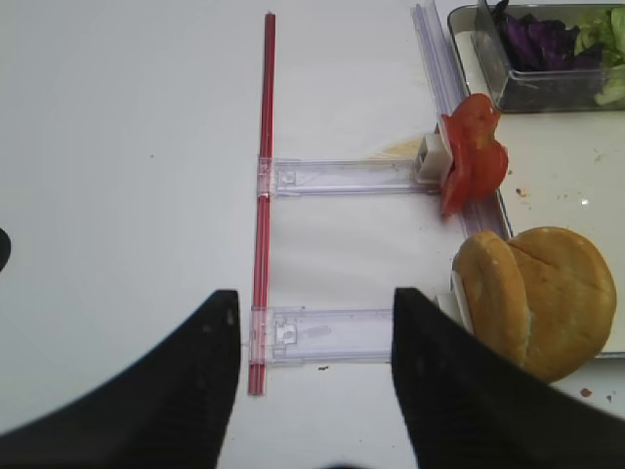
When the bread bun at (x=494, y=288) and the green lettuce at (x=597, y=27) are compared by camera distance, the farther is the green lettuce.
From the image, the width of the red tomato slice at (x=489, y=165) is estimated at twenty-three millimetres.
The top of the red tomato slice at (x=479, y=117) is fifty-seven millimetres above the table.
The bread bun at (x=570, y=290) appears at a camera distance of two hundred seventy millimetres.
